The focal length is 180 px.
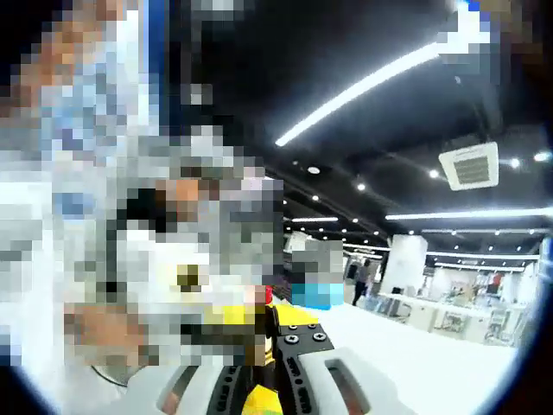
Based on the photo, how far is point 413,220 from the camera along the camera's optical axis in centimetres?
399.8

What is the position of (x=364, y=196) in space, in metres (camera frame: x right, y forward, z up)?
(2.196, 3.737, 0.457)

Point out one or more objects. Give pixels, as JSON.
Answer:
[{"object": "blue box", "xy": [315, 296]}]

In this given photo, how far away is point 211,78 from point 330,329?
2.83 metres

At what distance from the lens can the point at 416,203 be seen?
314.8 cm

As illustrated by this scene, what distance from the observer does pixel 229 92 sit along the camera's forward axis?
6.805ft

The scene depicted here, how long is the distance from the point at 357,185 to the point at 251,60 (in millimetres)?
3029

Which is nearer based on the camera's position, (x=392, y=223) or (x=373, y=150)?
(x=373, y=150)

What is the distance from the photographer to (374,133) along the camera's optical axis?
2085 mm

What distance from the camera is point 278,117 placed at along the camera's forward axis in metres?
2.37

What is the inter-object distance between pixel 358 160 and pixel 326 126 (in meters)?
0.90

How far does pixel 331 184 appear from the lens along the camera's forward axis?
3742mm

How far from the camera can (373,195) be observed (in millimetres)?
3568

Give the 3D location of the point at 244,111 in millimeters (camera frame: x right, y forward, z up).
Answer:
(-348, 2418, 1584)

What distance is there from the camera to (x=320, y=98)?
1.84 m

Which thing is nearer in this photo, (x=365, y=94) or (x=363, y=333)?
(x=363, y=333)

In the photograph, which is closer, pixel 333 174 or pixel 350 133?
pixel 350 133

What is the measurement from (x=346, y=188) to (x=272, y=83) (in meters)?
2.72
